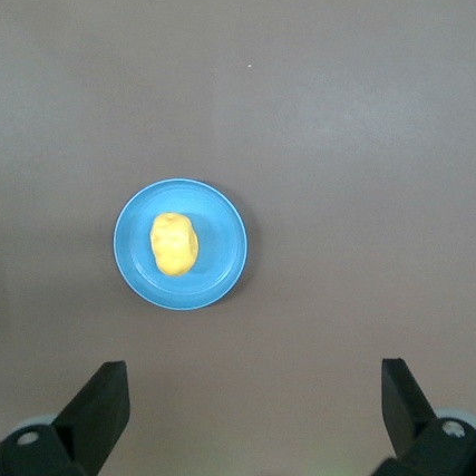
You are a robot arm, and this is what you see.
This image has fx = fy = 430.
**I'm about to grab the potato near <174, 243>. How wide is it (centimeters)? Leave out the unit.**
6.7

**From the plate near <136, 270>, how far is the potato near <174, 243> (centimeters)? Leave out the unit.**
9.8

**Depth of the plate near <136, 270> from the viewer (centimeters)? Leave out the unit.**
65.7

